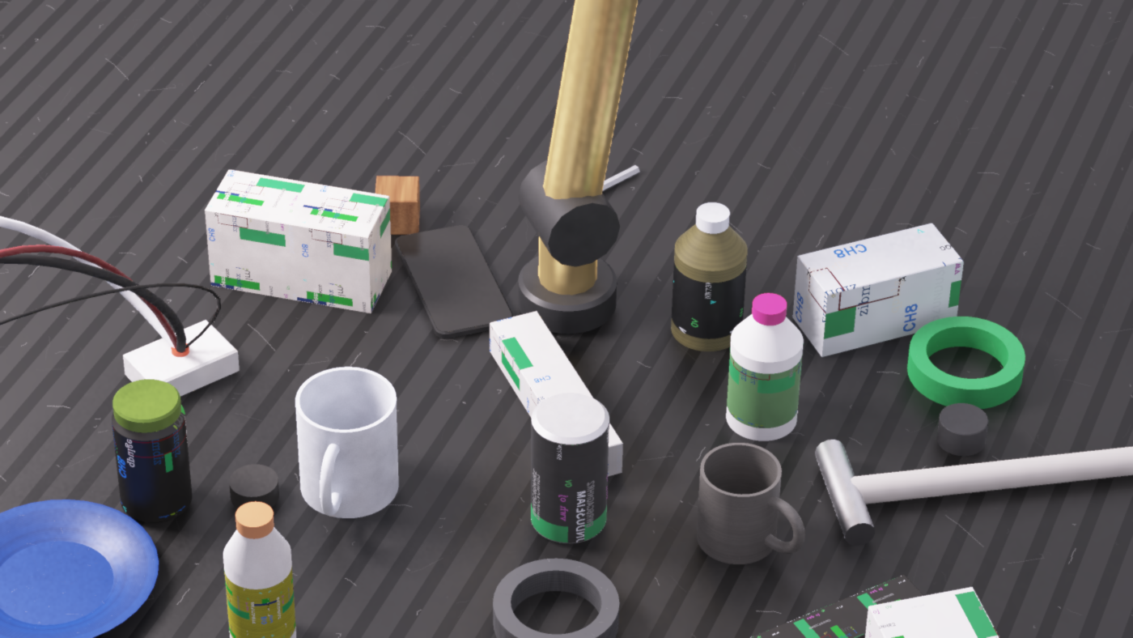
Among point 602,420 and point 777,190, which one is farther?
point 777,190

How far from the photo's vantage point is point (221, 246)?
2.78 m

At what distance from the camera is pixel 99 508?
2547 millimetres

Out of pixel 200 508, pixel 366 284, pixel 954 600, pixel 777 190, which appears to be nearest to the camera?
pixel 954 600

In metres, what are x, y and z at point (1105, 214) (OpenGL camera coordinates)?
(0.535, 0.103, -2.924)

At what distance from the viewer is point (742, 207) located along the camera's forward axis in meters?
2.92

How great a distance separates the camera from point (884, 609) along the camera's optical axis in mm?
2357

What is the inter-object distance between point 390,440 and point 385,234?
311mm

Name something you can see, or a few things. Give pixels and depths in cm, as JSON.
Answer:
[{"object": "box", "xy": [299, 240], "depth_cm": 275.3}, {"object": "mug", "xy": [347, 442], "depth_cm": 251.0}]

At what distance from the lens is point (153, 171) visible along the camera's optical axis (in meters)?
2.96

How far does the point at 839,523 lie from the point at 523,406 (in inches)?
12.64

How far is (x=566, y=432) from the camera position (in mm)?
2472

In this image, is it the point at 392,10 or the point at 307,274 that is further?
the point at 392,10

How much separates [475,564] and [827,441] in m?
0.34

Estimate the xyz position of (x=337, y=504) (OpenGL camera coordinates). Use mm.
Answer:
(-197, -160, -2540)

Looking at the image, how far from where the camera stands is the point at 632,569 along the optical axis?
2.52m

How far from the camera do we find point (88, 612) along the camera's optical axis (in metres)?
2.46

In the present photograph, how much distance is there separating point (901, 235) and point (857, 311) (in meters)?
0.10
